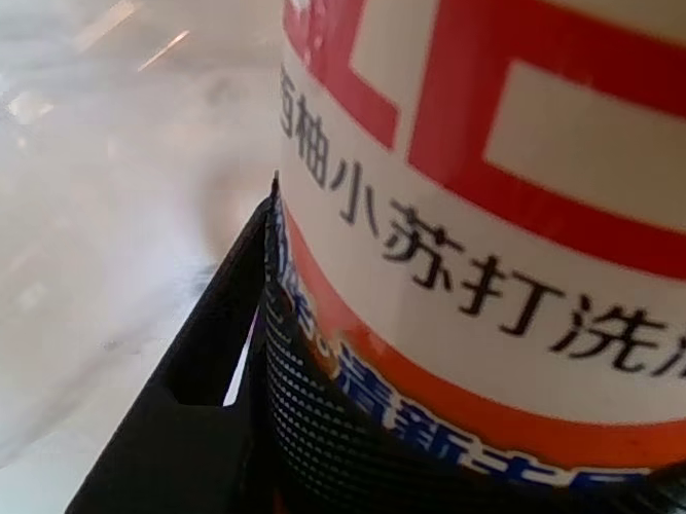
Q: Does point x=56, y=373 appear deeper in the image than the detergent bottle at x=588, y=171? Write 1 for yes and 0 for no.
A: 1
